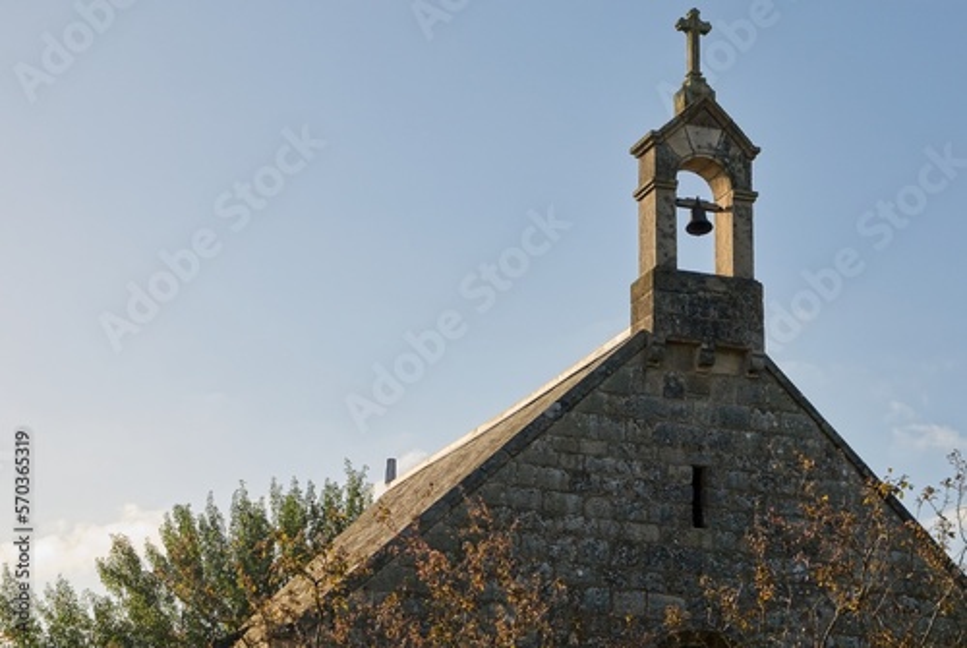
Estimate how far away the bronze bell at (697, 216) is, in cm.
1564.8
